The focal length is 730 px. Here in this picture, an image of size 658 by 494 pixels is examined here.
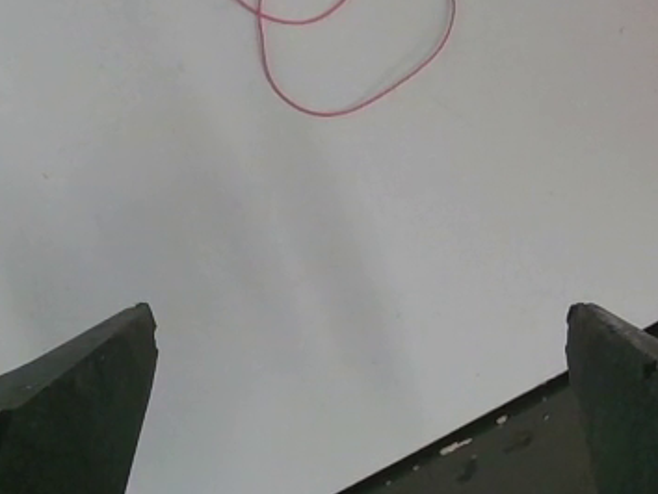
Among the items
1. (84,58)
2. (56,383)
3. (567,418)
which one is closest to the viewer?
(56,383)

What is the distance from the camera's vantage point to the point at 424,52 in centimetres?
33.0

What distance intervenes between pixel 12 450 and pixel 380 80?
263mm

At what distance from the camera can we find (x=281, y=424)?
31.6 centimetres

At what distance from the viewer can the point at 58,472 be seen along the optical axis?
0.106 metres

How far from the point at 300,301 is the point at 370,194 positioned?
0.057 meters

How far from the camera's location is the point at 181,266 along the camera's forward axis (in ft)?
1.025

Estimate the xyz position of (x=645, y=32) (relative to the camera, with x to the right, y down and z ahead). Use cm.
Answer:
(15.5, -10.5, 34.5)

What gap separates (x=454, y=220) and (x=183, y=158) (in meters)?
0.123

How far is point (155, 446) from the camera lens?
30.8cm

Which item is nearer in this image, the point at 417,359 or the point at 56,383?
the point at 56,383

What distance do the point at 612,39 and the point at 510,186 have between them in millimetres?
90

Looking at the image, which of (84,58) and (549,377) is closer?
(84,58)

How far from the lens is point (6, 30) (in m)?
0.307

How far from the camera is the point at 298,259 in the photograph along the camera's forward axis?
0.319 meters

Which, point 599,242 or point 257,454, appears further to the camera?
point 599,242

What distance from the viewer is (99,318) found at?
307mm

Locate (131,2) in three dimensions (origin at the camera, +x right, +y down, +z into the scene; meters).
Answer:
(-0.085, -0.105, 0.314)

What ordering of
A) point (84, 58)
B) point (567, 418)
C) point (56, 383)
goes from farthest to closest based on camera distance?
point (567, 418) → point (84, 58) → point (56, 383)

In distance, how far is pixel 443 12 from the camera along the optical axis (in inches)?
13.07

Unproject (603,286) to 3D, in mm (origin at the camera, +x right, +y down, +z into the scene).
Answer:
(130, 19, 337)
